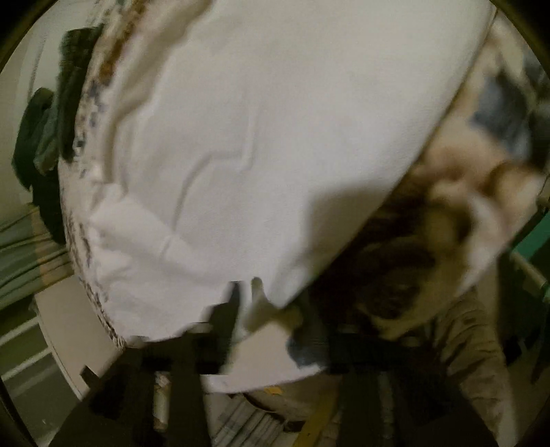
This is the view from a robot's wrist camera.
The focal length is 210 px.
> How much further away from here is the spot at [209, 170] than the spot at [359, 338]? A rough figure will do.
68 mm
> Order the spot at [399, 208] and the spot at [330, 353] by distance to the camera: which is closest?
the spot at [330, 353]
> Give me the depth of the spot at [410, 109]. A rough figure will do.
75 mm
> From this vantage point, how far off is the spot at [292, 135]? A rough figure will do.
105 mm
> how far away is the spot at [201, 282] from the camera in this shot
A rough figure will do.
177 mm
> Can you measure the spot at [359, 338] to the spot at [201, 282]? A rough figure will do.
144 mm
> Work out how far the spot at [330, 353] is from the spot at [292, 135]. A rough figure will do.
105 mm
